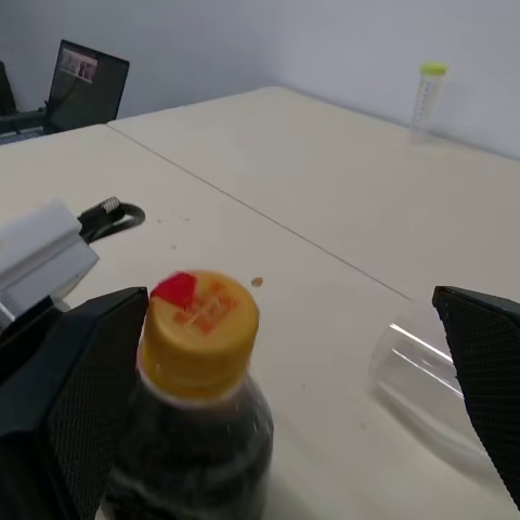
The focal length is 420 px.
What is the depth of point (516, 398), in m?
0.072
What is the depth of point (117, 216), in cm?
17.3
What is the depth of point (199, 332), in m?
0.100
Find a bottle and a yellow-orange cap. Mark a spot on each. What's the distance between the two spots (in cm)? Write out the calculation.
Bottle: at (196, 381), depth ≈ 10.2 cm
Yellow-orange cap: at (196, 343), depth ≈ 9.8 cm
Gap across the image ≈ 1.0 cm
Depth gap = 10.2 − 9.8 = 0.4 cm
Total distance = √(gap across the image² + depth gap²) = √(1.0² + 0.4²) = 1.1 cm
